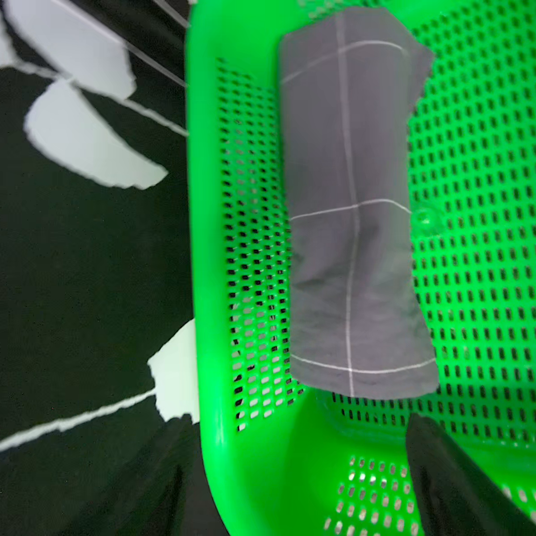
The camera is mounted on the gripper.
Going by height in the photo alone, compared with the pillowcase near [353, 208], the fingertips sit lower.
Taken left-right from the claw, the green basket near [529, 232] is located 13.9 cm right.
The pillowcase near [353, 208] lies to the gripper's right.
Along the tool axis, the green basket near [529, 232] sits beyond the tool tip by 11.0 cm.
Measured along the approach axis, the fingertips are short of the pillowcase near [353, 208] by 12.1 cm.
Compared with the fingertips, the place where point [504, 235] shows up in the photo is higher.
